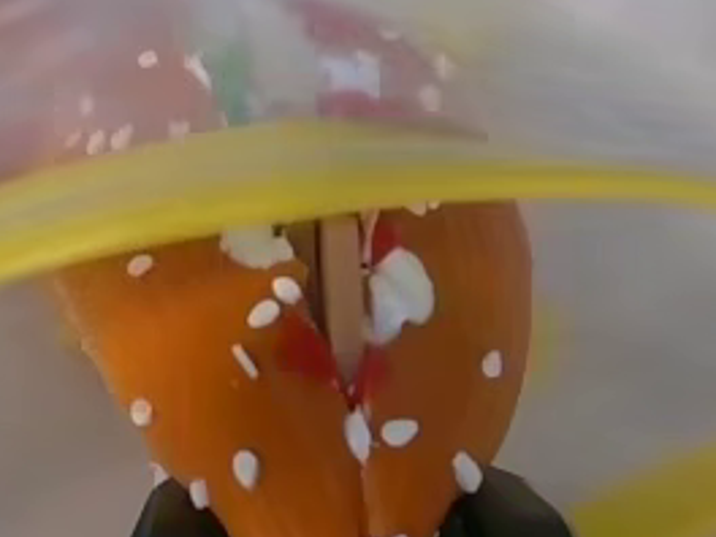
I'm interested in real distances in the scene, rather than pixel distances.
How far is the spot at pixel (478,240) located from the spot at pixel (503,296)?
0.5 centimeters

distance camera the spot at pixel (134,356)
7.8 centimeters

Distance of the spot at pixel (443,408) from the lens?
7.7 centimeters

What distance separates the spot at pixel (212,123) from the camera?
10.0 centimeters

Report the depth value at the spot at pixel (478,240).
8.7 centimeters

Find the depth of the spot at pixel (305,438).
7.3 centimeters

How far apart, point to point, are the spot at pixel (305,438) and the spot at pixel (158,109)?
4.1 centimeters

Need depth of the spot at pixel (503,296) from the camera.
8.5 centimeters

